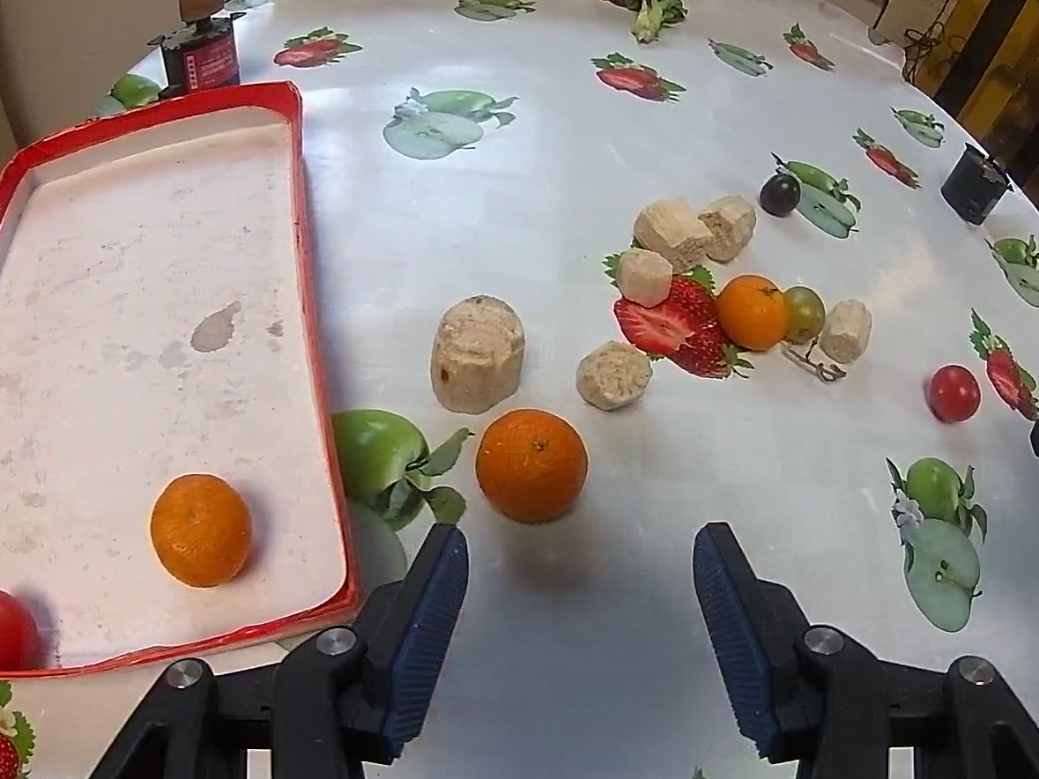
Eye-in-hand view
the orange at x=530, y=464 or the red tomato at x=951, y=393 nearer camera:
the orange
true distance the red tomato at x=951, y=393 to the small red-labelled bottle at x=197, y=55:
51.4 cm
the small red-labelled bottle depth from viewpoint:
24.4 cm
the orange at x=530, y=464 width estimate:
3.5 cm
